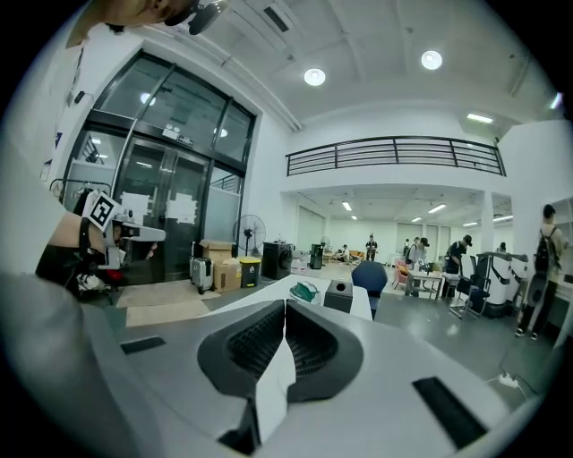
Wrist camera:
Give me the difference in range between the spot at pixel (277,183) and the box at (337,294), the first being farther.
Answer: 10.4 ft
what is distance of the spot at pixel (309,237) to the camera
Answer: 17.9 ft
Estimate the distance that separates the spot at pixel (234,153) and the box at (337,294).
Answer: 11.9 ft
What depth does the camera see the spot at pixel (383,221) at?
Answer: 17.5 ft
